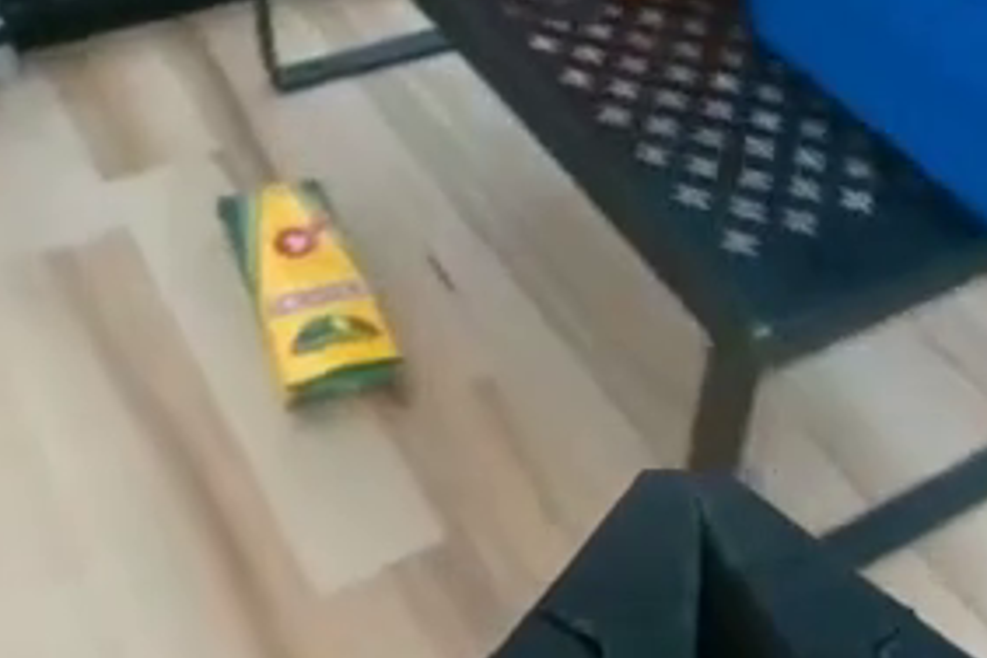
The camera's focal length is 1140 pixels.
**Which edge of the photo, left or right, is the yellow crayon box at [330, 337] nearer to?**
left

**To centre the yellow crayon box at [330, 337] in the shot, which way should the camera pan, right or left?**
left

